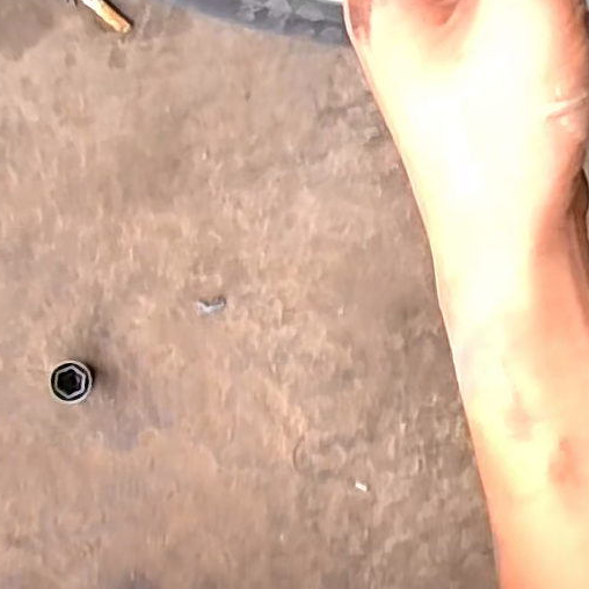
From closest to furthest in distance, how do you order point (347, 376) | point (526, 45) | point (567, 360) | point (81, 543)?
point (526, 45)
point (567, 360)
point (81, 543)
point (347, 376)

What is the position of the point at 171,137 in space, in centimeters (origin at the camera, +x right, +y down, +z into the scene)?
(-9.3, -11.6, 51.7)

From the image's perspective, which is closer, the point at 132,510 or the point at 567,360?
the point at 567,360

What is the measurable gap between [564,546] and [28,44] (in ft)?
1.540

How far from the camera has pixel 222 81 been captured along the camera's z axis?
0.530 m

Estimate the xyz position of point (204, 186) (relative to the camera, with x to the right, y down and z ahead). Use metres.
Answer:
(-0.069, -0.080, 0.521)

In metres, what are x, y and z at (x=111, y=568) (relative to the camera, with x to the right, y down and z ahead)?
(-0.135, 0.203, 0.479)

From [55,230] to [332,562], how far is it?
0.332 meters

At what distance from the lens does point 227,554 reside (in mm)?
505

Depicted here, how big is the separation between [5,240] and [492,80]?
0.391 metres

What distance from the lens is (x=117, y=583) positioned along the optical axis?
1.571 ft

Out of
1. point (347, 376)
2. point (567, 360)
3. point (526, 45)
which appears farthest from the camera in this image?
point (347, 376)

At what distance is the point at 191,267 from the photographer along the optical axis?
515 millimetres

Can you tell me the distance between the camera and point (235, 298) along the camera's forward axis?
0.523 m

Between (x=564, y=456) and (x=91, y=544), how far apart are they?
1.244 feet

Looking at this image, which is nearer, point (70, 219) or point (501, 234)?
point (501, 234)

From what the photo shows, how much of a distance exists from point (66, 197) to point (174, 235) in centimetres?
8.3

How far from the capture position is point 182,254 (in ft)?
1.686

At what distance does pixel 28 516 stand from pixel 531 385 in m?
0.394

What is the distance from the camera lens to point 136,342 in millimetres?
498

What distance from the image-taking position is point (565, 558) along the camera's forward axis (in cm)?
21.0

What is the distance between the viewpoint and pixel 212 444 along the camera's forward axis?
20.04 inches

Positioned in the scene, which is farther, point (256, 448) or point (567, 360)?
point (256, 448)
